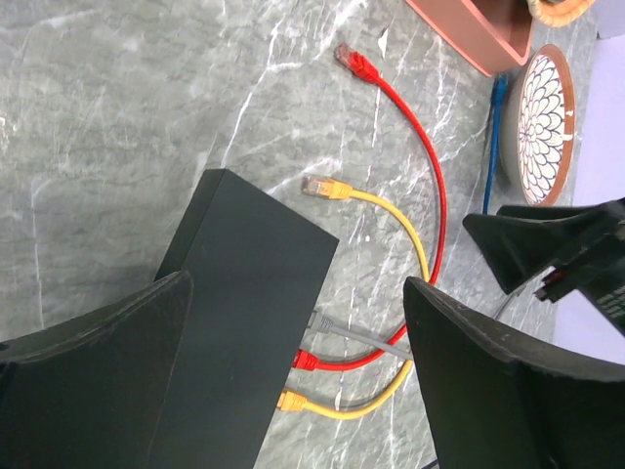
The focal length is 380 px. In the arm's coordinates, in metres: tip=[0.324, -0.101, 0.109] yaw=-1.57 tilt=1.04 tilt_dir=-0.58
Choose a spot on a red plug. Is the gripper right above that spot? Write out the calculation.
Red plug: at (354, 61)
Going straight down, the gripper lands at: (209, 262)
Offset right in the picture ≈ 0.126 m
Offset up in the picture ≈ 0.140 m
Picture right, in the arm's axes = (cos(yaw), sin(yaw)) = (cos(-1.57), sin(-1.57)) = (0.001, -1.000)
Picture up, in the arm's axes = (-sin(yaw), cos(yaw)) = (1.000, 0.001)
Move = offset right × picture right + offset up × picture up = 0.126 × (0.001, -1.000) + 0.140 × (1.000, 0.001) = (0.140, -0.126) m
Goal = tip + move = (0.324, -0.101) + (0.140, -0.126) = (0.464, -0.227) m
Length of the move = √(0.140² + (-0.126)²) = 0.188 m
Lined up (within 0.02 m)? 0.188 ≥ 0.02, so no
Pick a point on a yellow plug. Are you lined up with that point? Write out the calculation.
Yellow plug: at (324, 188)
Going straight down, the gripper lands at: (209, 262)
Offset right in the picture ≈ 0.096 m
Offset up in the picture ≈ 0.044 m
Picture right, in the arm's axes = (cos(yaw), sin(yaw)) = (cos(-1.57), sin(-1.57)) = (0.001, -1.000)
Picture up, in the arm's axes = (-sin(yaw), cos(yaw)) = (1.000, 0.001)
Move = offset right × picture right + offset up × picture up = 0.096 × (0.001, -1.000) + 0.044 × (1.000, 0.001) = (0.044, -0.096) m
Goal = tip + move = (0.324, -0.101) + (0.044, -0.096) = (0.368, -0.197) m
Length of the move = √(0.044² + (-0.096)²) = 0.106 m
Lined up (within 0.02 m)? 0.106 ≥ 0.02, so no
